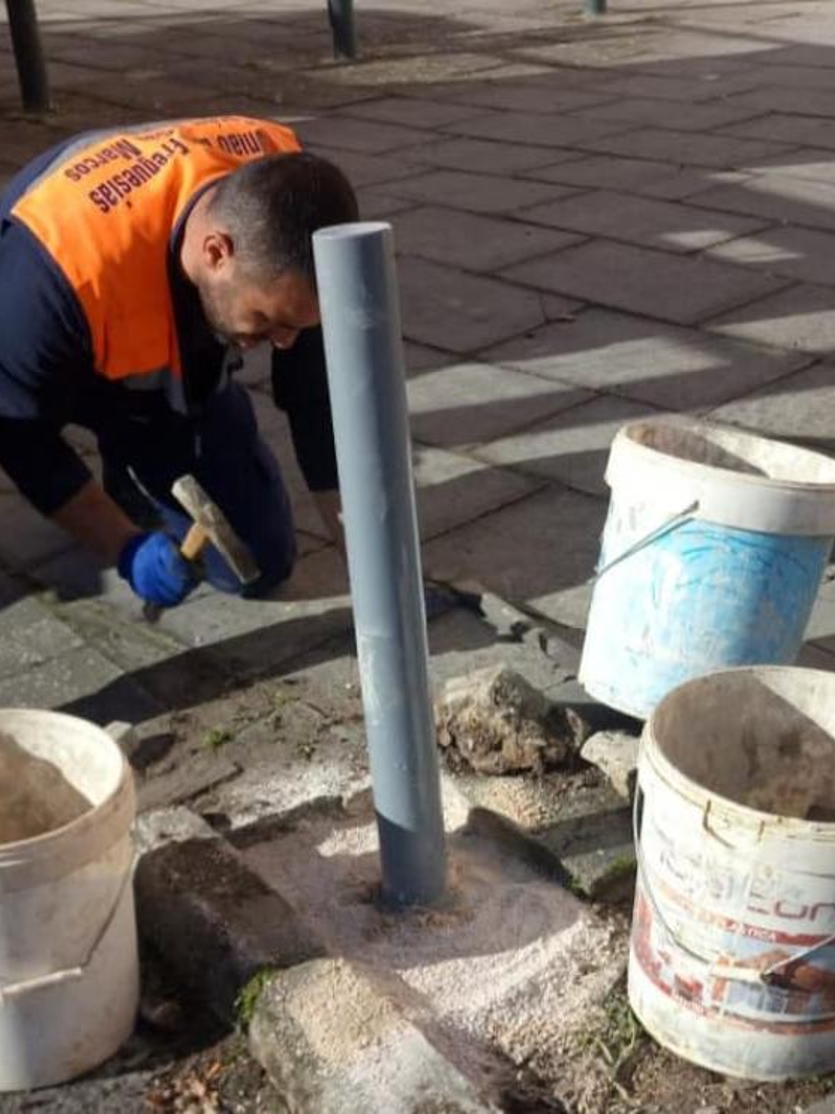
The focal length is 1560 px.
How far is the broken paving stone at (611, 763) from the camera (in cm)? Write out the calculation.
Endpoints: (621, 730), (621, 797)
True size ~ 12.1 cm
Size in the image = 797 - 730 = 67 px
Depth = focal length * true size / size in the image = 1560 * 12.1 / 67 = 281.7 cm
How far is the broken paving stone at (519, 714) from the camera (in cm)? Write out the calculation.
Endpoints: (436, 728), (586, 728)
True size ~ 27.8 cm
Size in the image = 586 - 436 = 150 px
Depth = focal length * true size / size in the image = 1560 * 27.8 / 150 = 289.1 cm
